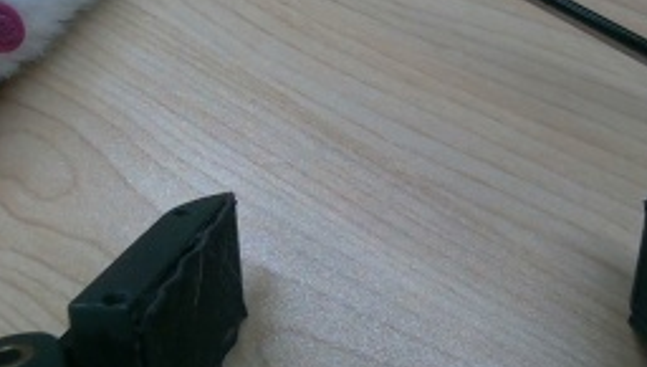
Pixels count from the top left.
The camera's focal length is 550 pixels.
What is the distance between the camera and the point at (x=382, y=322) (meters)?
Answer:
0.104
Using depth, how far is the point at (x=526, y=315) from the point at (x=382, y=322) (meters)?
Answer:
0.028
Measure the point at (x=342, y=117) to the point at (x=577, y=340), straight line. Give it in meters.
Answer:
0.069
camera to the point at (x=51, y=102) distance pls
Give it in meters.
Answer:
0.139
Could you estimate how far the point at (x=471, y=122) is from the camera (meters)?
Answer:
0.123
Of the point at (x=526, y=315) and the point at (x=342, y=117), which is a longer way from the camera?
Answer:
point at (x=342, y=117)
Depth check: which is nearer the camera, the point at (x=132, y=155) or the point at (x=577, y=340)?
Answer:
point at (x=577, y=340)
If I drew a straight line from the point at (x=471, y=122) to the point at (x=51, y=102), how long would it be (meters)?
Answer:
0.099
